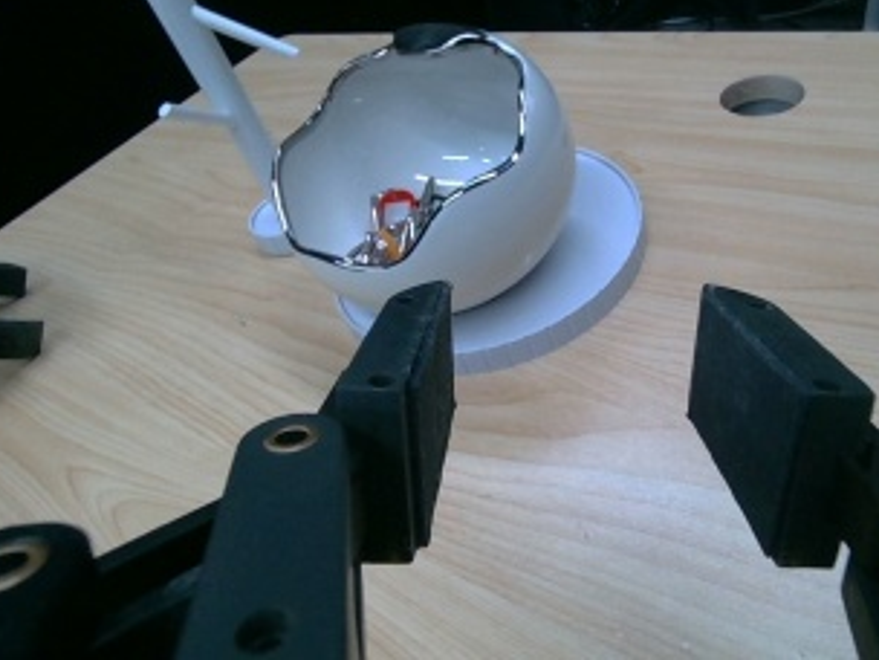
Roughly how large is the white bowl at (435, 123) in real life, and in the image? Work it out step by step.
True size ≈ 12.2 cm
Edges: (324, 281), (537, 68)
Apparent size = √((537 − 324)² + (281 − 68)²) = 301 px
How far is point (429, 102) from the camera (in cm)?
31.8
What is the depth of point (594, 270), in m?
0.29
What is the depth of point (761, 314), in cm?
9.2
